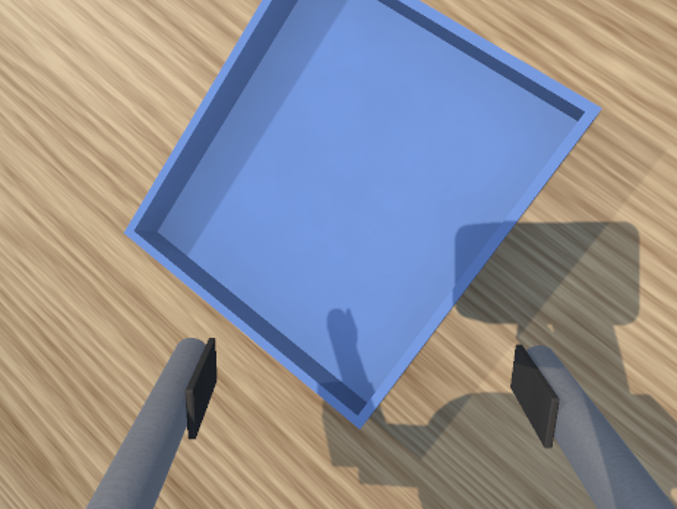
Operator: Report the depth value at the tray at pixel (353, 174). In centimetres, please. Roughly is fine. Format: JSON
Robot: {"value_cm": 46}
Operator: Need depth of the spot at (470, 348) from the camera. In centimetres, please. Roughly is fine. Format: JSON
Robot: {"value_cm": 44}
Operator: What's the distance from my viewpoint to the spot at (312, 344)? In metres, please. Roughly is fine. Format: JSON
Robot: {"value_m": 0.47}
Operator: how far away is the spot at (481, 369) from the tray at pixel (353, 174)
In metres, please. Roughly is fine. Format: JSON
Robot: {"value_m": 0.18}
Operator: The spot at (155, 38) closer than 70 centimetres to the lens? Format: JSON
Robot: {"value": true}
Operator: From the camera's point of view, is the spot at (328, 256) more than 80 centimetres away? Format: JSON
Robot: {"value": false}
